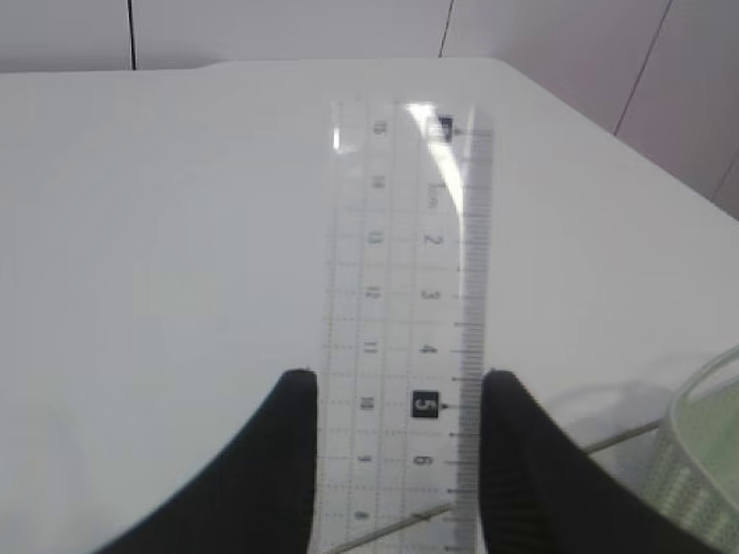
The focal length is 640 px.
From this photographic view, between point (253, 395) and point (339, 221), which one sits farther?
point (253, 395)

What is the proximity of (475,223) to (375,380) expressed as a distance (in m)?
0.03

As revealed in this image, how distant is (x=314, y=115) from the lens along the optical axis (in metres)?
0.68

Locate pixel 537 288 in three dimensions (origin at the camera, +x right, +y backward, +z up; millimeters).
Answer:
(131, -505, -9)

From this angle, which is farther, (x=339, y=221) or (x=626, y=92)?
(x=626, y=92)

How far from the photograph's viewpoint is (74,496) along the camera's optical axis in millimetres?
323

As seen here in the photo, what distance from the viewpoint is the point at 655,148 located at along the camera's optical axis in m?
1.22

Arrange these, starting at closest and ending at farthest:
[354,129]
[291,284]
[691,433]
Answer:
[354,129] < [691,433] < [291,284]

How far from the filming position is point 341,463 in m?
0.12

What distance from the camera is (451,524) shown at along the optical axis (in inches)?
4.71

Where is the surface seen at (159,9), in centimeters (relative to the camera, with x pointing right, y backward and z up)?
(-22.6, -69.6, 28.8)

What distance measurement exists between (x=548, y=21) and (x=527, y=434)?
37.13 inches

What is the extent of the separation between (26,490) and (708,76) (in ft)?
3.98

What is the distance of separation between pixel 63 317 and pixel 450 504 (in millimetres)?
358

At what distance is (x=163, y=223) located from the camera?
50.1 cm

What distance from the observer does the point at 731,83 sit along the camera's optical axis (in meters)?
1.18

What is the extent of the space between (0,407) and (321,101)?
0.47 metres

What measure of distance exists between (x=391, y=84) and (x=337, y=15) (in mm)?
108

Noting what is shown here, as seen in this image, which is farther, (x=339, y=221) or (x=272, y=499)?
(x=339, y=221)

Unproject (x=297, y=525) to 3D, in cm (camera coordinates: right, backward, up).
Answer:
(-0.8, -7.9, -2.9)

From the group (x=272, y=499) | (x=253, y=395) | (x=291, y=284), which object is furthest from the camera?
(x=291, y=284)

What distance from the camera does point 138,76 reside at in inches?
27.12

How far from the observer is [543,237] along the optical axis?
1.848ft
